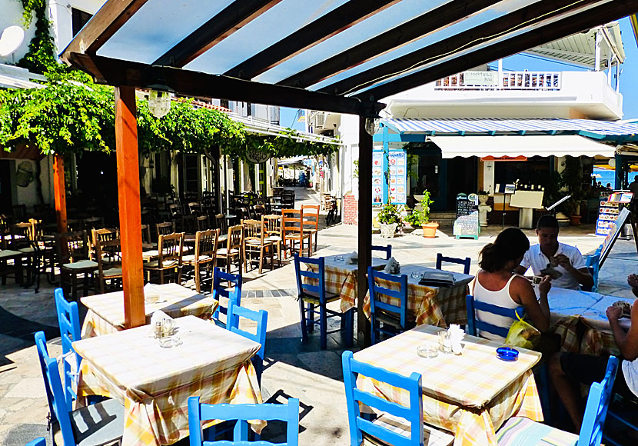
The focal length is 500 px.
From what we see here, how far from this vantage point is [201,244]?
7.64m

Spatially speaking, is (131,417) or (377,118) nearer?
(131,417)

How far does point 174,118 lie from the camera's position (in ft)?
35.6

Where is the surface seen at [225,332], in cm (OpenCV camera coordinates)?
(-63, 74, 341)

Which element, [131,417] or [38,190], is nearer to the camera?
[131,417]

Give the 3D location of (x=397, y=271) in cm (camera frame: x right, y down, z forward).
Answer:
(78, 48, 505)

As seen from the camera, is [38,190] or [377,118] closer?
[377,118]

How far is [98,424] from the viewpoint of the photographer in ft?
9.19

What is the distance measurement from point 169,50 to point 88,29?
25.2 inches

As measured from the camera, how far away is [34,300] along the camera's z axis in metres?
7.15

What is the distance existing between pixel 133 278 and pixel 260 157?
451 inches

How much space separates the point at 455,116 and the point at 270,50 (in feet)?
46.1

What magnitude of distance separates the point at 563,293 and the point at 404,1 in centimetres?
264

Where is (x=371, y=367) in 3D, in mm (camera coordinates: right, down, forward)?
(241, 658, 2305)

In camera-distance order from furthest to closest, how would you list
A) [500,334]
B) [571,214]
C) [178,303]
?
[571,214], [178,303], [500,334]

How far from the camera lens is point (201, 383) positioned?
283cm

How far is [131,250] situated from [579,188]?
53.9 ft

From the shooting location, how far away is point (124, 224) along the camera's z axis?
140 inches

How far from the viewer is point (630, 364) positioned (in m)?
2.85

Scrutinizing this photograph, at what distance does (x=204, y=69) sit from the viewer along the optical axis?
4258 millimetres

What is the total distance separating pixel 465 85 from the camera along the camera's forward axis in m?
16.4

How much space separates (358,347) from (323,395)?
114 centimetres

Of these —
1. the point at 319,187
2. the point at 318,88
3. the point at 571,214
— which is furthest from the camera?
the point at 319,187
